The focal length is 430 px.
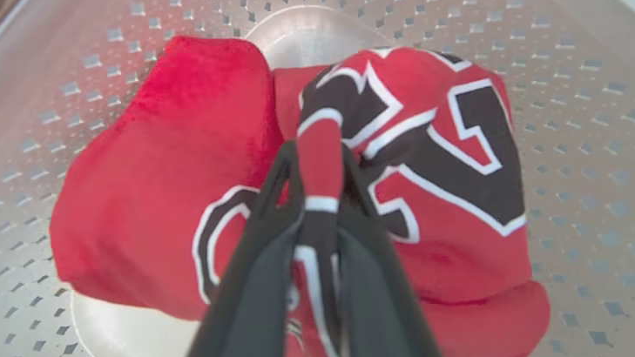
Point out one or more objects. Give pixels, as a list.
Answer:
- jersey (442, 179)

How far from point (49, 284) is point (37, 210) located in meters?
0.049

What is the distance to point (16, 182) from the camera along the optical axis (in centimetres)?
16.1

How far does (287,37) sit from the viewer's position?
0.228 m

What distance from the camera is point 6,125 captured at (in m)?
0.142

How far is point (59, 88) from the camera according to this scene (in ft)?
0.504

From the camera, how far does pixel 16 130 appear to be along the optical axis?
148mm

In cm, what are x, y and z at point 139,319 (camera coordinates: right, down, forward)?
(-9.9, 7.8, 24.3)

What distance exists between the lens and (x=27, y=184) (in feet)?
0.551

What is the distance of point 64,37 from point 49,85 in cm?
2.0

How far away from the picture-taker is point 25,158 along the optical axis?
0.160m

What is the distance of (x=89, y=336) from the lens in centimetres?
23.5

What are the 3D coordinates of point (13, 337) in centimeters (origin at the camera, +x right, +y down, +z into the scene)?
(-13.8, 7.3, 19.5)
